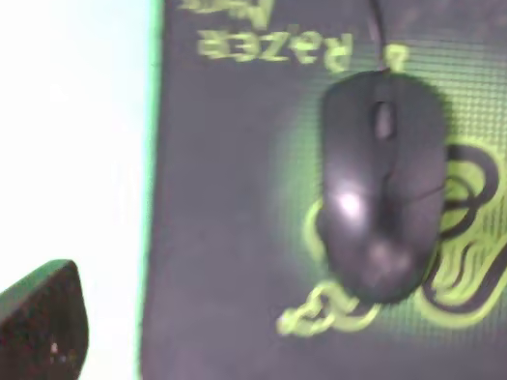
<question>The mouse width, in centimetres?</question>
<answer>5.4 cm</answer>
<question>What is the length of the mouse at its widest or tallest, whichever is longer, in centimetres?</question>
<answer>10.8 cm</answer>
